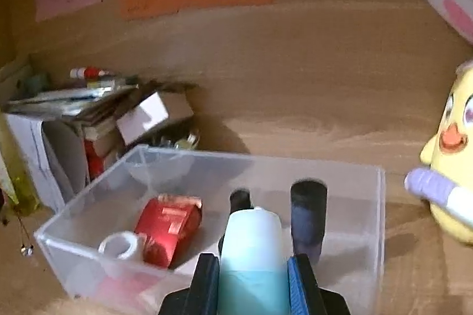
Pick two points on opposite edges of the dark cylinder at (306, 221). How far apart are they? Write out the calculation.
Physical size ≈ 2.5 cm
Edge pixels: (290, 221), (325, 221)
Size in pixels = 325 - 290 = 35 px
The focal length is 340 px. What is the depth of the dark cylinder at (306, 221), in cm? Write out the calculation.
Distance from the camera = focal length * physical size / size in pixels = 340 * 2.5 / 35 = 24.3 cm
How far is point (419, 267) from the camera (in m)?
0.28
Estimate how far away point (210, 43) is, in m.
0.40
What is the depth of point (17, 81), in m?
0.44
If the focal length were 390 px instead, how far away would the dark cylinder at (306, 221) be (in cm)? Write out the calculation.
Distance from the camera = focal length * physical size / size in pixels = 390 * 2.5 / 35 = 27.9 cm
